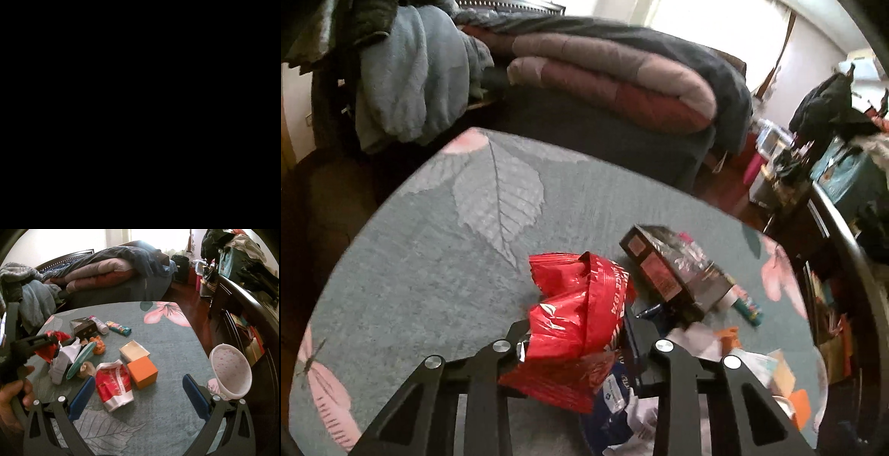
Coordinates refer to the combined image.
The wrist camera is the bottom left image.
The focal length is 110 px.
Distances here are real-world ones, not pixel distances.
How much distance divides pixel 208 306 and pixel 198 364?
181.0 centimetres

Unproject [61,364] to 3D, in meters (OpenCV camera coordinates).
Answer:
(-0.136, 0.034, 0.148)

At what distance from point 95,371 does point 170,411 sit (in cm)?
14.5

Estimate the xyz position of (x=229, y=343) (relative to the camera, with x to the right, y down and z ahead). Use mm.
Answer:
(631, -9, 560)

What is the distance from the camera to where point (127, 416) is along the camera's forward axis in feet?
0.450

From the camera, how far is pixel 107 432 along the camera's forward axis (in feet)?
0.380

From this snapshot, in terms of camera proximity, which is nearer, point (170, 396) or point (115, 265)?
point (170, 396)

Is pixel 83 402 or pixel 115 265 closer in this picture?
pixel 83 402

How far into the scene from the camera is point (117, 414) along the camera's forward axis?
0.452 ft

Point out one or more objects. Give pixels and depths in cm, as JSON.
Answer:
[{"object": "table", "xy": [167, 340], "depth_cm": 24.0}]

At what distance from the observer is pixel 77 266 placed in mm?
502

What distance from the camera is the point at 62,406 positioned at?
2.02 inches

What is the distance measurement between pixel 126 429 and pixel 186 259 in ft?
9.613

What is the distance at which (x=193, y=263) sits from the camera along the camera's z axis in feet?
5.827

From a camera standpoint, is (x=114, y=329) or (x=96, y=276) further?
(x=96, y=276)

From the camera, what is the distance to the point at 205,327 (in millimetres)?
1115

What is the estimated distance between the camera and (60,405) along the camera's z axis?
5.1cm

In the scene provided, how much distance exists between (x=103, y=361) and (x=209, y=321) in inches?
55.66
